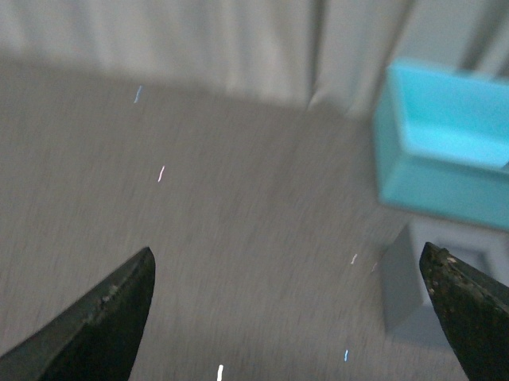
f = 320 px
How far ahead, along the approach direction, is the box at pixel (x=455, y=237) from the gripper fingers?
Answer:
About 0.167 m, forward only.
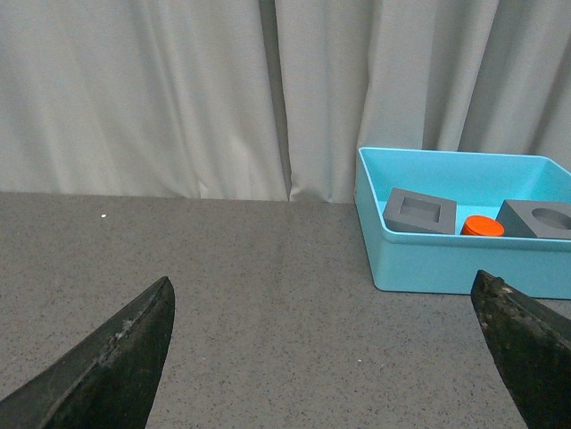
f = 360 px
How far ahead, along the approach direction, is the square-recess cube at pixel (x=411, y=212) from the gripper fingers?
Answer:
About 0.346 m, forward only.
